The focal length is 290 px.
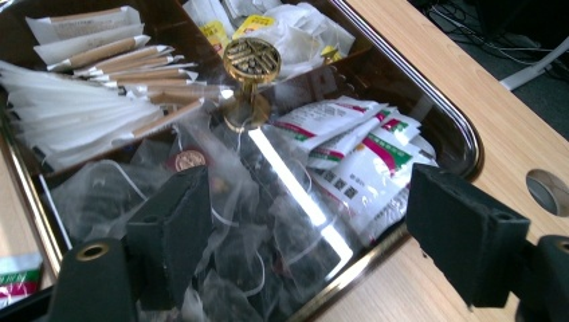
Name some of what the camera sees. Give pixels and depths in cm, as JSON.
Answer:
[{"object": "golden knob", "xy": [251, 63], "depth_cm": 16.3}]

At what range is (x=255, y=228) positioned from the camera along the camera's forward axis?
0.149 metres

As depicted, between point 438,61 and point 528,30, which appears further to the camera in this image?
point 528,30

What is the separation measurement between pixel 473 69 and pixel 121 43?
0.374 metres

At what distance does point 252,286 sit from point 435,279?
0.147m

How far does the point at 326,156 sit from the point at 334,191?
0.023 m

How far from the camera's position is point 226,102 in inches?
7.27

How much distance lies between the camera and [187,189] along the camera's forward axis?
0.260 feet

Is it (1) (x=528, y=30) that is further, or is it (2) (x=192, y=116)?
(1) (x=528, y=30)

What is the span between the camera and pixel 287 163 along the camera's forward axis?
0.557ft

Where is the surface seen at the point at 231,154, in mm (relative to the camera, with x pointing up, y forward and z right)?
(3, 164, -29)

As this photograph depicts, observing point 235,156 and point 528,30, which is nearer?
point 235,156

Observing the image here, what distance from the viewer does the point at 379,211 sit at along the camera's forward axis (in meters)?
0.178

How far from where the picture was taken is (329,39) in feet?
0.845

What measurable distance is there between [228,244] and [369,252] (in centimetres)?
7.1

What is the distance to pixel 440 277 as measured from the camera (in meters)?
0.214

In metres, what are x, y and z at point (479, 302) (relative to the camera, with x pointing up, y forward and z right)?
(-0.034, 0.069, 0.047)

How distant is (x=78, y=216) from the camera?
0.447ft
